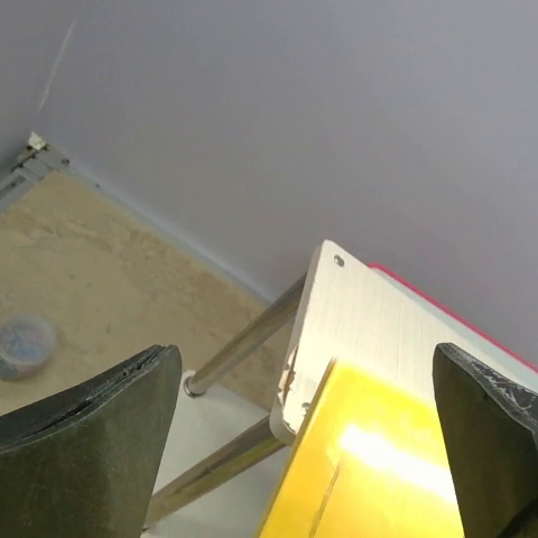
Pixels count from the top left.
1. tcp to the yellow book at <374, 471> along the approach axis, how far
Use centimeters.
0.5
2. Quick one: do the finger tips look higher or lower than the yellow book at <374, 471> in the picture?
higher
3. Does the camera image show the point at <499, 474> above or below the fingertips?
below
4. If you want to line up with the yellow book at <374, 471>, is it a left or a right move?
right
